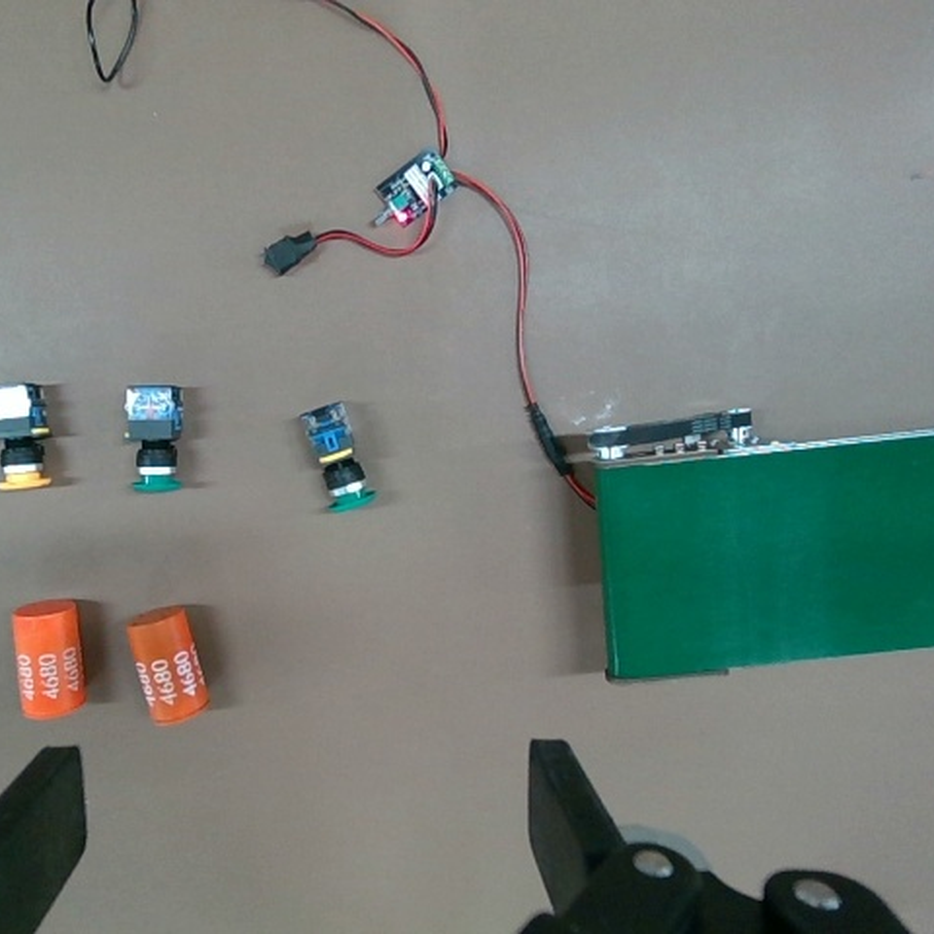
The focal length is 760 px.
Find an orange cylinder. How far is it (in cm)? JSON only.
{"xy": [47, 652], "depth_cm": 56.2}
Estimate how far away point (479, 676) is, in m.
0.598
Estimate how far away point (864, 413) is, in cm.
56.3
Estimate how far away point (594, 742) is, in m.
0.602
